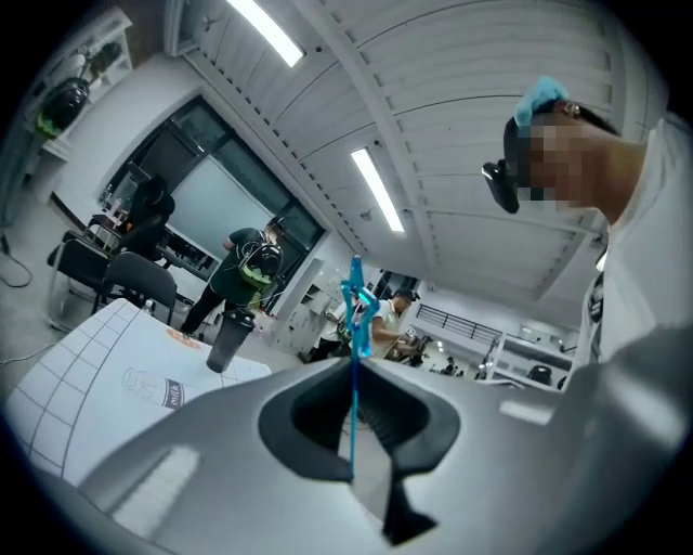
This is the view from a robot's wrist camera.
Q: For this image, determine the depth of the surface at (309, 193). In feet, please. Roughly is fine.
A: 9
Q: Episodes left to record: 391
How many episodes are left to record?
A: 391 episodes
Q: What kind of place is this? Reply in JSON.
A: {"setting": "indoor workshop or lab-like room"}
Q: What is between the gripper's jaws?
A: A thin, shiny blue object stands upright between the jaws.
Q: How much distance separates the camera from the surface at (238, 243)? In feet, please. Roughly is fine.
A: 5
Q: Does the dark cup seen at (227, 340) or the surface at (289, 152) sit farther from the camera?
A: surface at (289, 152)
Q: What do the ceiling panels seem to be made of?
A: They seem to be made of corrugated metal.
